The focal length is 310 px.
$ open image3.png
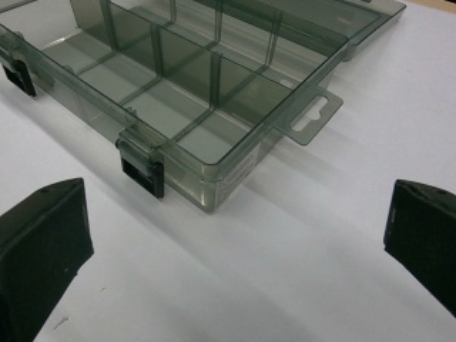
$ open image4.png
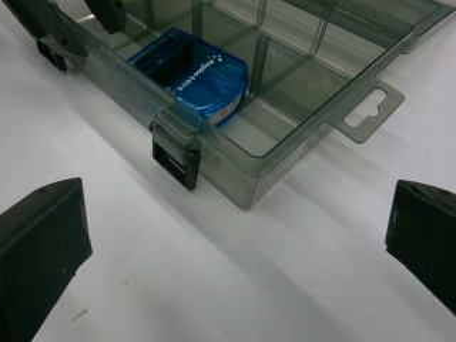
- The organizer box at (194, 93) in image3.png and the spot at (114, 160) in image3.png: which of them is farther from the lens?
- The organizer box at (194, 93) in image3.png.
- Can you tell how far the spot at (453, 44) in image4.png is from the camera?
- 0.234 metres.
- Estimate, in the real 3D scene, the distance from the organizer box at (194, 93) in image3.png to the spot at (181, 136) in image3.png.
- 0.036 metres.
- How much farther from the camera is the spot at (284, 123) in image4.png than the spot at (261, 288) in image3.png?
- 0.040 metres.
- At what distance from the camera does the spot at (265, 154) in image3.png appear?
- 0.176 metres.
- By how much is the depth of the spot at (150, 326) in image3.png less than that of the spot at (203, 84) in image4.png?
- 0.036 metres.
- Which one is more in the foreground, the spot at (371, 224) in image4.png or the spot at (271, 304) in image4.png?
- The spot at (271, 304) in image4.png.
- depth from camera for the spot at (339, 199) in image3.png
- 0.166 metres.
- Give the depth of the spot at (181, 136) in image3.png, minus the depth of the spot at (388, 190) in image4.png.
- 0.028 metres.
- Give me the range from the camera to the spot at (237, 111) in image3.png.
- 0.190 metres.
